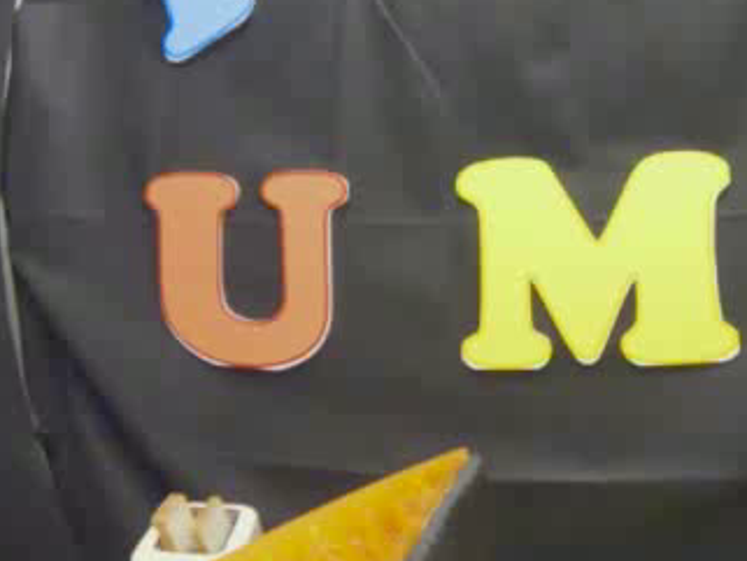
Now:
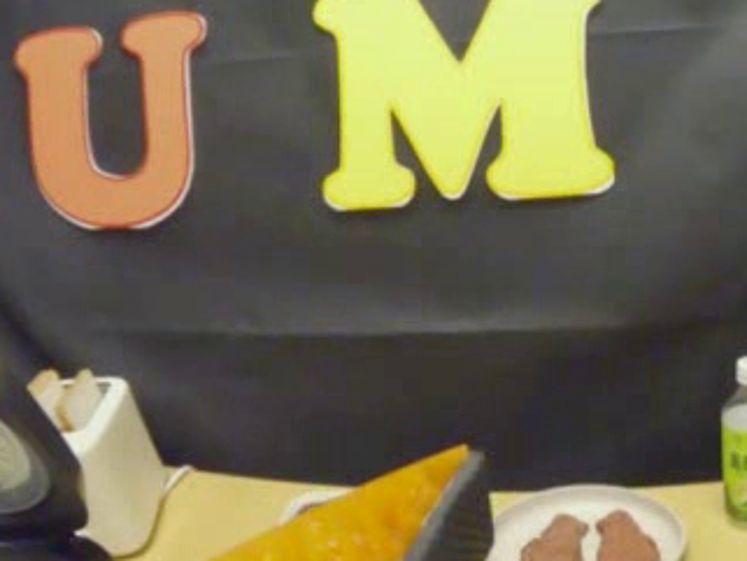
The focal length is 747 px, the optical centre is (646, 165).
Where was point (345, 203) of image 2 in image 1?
[483, 363]
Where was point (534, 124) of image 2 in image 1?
[666, 298]
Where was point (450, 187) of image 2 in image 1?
[585, 353]
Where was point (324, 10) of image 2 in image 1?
[466, 182]
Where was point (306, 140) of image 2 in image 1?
[446, 303]
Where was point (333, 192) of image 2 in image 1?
[472, 352]
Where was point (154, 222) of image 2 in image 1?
[289, 366]
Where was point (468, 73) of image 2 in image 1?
[605, 249]
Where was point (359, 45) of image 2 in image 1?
[500, 219]
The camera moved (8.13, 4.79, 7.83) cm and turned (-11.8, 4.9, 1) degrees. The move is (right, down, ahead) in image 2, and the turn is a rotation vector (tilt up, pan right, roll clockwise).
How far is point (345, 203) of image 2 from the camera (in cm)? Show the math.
Same point in image 1: (483, 363)
Lens distortion: too large to triangulate
Depth ≈ 85.2 cm
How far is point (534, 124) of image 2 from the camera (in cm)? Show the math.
Same point in image 1: (666, 298)
Lens distortion: too large to triangulate
Depth ≈ 87.3 cm
